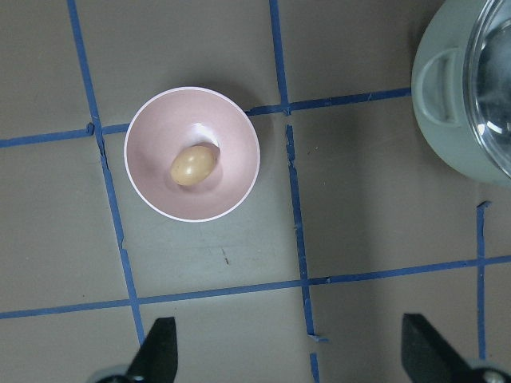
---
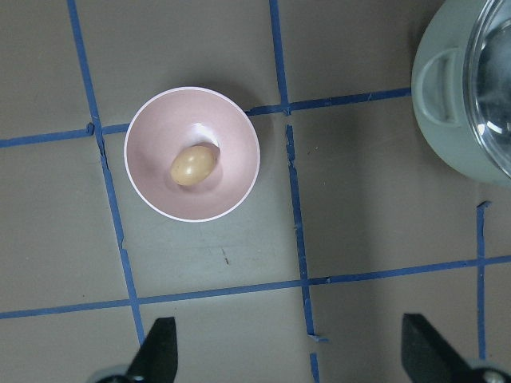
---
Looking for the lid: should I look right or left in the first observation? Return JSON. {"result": "right"}
